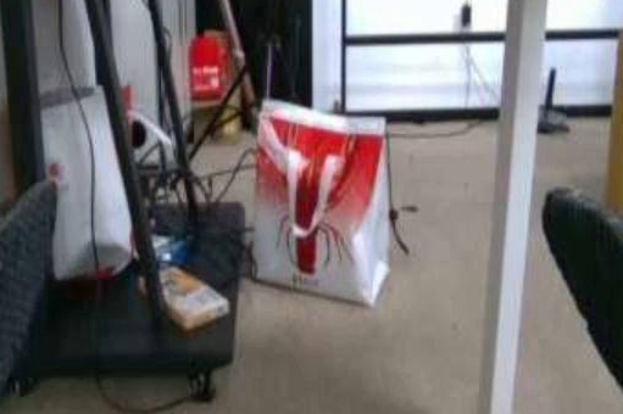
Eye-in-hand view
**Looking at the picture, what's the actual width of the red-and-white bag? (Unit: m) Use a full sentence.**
Width-wise, the red-and-white bag comes in at 0.30 metres.

